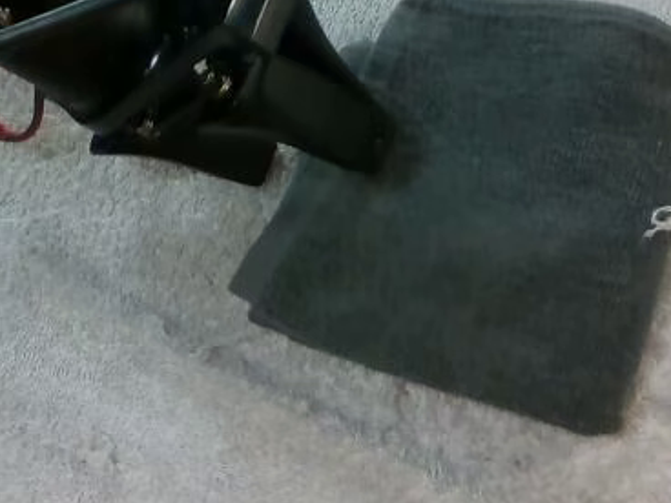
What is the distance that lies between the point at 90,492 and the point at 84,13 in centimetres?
21.8

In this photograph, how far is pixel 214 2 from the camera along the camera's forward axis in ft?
1.06

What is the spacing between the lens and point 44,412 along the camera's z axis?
45.2 cm

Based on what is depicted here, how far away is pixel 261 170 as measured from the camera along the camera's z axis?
0.45 meters

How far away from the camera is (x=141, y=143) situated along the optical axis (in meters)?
0.38

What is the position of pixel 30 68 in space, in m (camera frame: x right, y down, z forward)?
(-0.089, -0.054, 0.320)

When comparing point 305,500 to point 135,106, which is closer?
point 135,106

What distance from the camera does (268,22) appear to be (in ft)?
1.09

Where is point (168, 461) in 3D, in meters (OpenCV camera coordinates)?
(-0.065, 0.082, 0.432)

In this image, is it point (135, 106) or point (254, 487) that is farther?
point (254, 487)

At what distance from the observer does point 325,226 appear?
446mm

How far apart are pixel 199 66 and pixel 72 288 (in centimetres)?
16.8

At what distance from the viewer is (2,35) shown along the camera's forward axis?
11.43 inches

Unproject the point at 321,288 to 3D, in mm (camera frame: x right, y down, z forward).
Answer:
(-5, 15, 438)

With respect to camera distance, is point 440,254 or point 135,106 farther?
point 440,254

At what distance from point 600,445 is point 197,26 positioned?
0.20 m

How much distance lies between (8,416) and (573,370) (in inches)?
8.95

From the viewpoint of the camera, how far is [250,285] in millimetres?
448

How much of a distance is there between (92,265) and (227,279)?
0.207ft

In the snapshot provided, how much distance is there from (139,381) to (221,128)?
133 millimetres

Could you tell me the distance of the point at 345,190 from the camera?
44.8 cm
